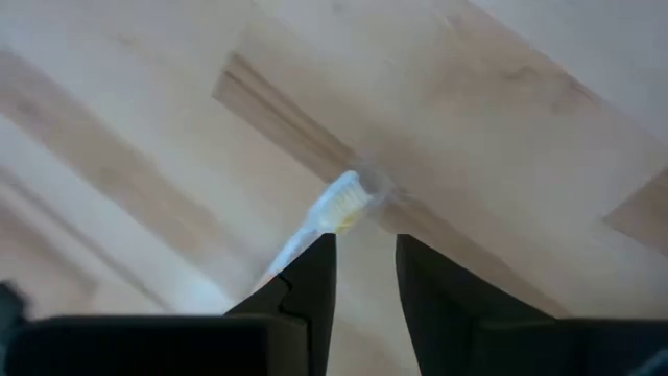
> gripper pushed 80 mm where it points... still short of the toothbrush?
No
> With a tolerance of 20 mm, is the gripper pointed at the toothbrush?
Yes
